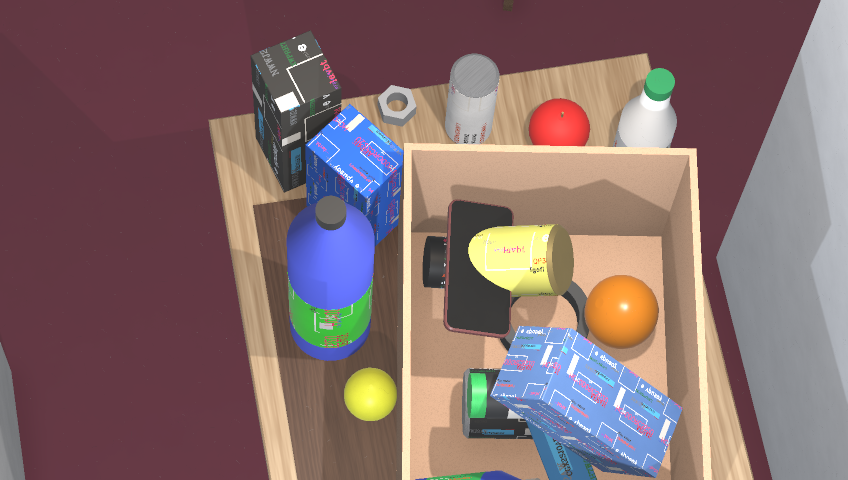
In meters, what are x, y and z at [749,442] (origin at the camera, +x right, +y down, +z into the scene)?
(0.457, 0.284, 3.303)

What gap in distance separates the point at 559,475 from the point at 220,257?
3.508 feet

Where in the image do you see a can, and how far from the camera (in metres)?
(525, 258), 2.414 metres

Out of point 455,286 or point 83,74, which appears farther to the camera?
point 83,74

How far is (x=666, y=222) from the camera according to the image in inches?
101.27

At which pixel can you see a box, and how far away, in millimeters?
(586, 400), 2282 millimeters

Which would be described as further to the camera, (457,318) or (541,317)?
(541,317)

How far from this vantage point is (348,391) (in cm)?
248.5

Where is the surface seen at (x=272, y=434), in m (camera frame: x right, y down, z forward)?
(-0.162, 0.208, 2.512)

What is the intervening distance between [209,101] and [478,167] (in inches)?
43.47

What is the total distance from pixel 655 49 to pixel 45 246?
3.121ft

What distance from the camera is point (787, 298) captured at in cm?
304.6

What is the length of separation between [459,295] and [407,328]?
11.1 centimetres

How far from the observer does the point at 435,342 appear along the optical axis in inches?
100.55

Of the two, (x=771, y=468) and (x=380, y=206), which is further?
(x=771, y=468)

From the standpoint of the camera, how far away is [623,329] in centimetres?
248.6

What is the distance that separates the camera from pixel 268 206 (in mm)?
2611

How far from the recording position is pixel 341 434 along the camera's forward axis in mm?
2513

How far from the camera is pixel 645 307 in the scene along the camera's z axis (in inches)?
97.99
